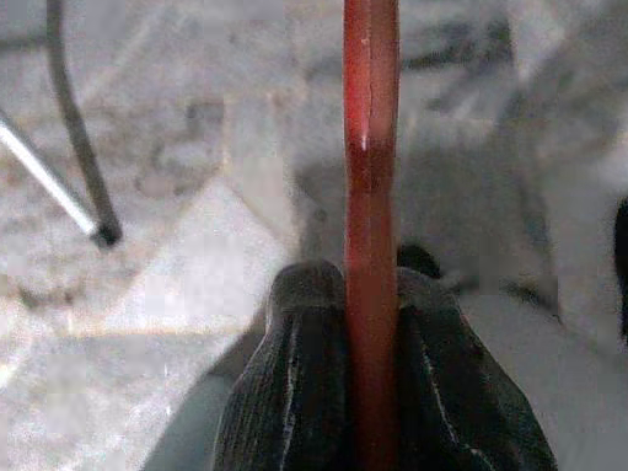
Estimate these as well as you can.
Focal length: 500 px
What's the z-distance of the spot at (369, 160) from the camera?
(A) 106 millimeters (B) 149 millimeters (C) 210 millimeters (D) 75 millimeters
D

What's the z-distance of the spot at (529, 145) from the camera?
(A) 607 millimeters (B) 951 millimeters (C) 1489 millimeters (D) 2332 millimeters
A

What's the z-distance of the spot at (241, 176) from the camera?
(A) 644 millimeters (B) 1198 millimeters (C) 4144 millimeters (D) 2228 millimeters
A

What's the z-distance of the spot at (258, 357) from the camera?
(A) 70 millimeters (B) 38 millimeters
A

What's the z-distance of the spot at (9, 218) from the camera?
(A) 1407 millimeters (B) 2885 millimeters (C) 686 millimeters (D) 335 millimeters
C

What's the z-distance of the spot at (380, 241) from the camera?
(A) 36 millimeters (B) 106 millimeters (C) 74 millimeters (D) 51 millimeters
C

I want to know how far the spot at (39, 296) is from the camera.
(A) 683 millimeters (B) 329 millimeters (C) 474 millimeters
A

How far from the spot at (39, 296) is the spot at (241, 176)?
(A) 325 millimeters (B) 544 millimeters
A

